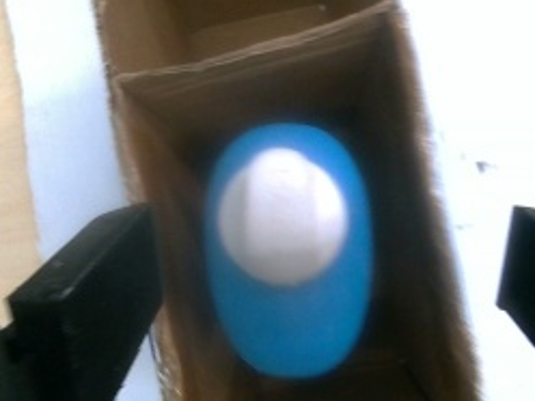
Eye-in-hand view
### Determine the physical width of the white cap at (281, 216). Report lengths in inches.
1.3

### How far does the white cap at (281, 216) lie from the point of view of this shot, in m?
0.112

